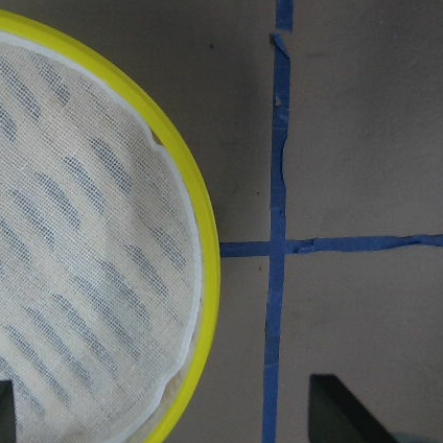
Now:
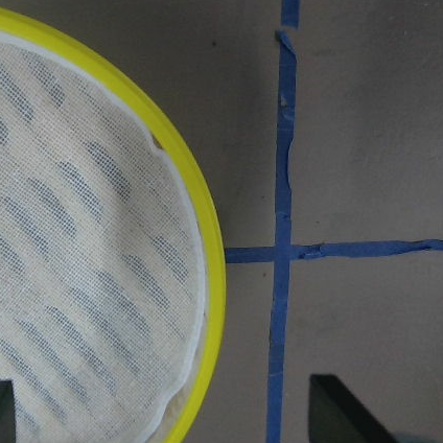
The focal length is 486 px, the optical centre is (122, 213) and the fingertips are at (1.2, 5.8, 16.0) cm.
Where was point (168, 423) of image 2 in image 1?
[167, 404]
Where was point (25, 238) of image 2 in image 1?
[32, 229]
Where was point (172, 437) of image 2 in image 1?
[170, 416]
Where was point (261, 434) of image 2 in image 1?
[258, 422]
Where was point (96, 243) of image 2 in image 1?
[99, 234]
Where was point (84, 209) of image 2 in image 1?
[87, 202]
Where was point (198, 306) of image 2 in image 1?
[195, 293]
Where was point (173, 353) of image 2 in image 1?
[172, 338]
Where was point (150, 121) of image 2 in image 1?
[150, 119]
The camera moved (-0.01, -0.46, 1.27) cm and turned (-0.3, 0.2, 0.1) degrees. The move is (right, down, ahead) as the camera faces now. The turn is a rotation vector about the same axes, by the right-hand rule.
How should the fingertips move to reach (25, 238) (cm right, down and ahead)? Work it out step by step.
Match in image 1: (32, 229)
Lens distortion: small
Corrected for the turn = (32, 229) rotated by (0.3, -0.2, -0.1) degrees = (30, 227)
Parallax in y = 227 - 238 = -11 px
Pixels from centre = 227 - 213 = 14 px
Depth = (focal length × move down - pixels from centre × move ahead) / parallax = (486 × (-0.46) - 14 × 1.27) / (-11) = (-223.56 - 17.78) / (-11) = -241.34 / (-11) = 21.9 cm
Right of the camera = (x - centre x) × depth / focal length = (25 - 122) × 21.9 / 486 = -4.4 cm
Down from the camera = (y - centre y) × depth / focal length = (238 - 213) × 21.9 / 486 = 1.1 cm
From the fingertips = (right, down, depth) - fingertips = (-4.4, 1.1, 21.9) - (1.2, 5.8, 16.0) = (-5.6, -4.7, 5.9) cm
If I closed now, would that point be between the fingertips? no
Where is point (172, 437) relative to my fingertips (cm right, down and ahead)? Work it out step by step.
Match in image 1: (170, 416)
Lens distortion: small
Corrected for the turn = (170, 416) rotated by (0.3, -0.2, -0.1) degrees = (169, 413)
Parallax in y = 413 - 437 = -24 px
Pixels from centre = 413 - 213 = 200 px
Depth = (focal length × move down - pixels from centre × move ahead) / parallax = (486 × (-0.46) - 200 × 1.27) / (-24) = (-223.56 - 254) / (-24) = -477.56 / (-24) = 19.9 cm
Right of the camera = (x - centre x) × depth / focal length = (172 - 122) × 19.9 / 486 = 2.0 cm
Down from the camera = (y - centre y) × depth / focal length = (437 - 213) × 19.9 / 486 = 9.2 cm
From the fingertips = (right, down, depth) - fingertips = (2.0, 9.2, 19.9) - (1.2, 5.8, 16.0) = (0.8, 3.4, 3.9) cm
If I closed now, would that point be between the fingertips? no
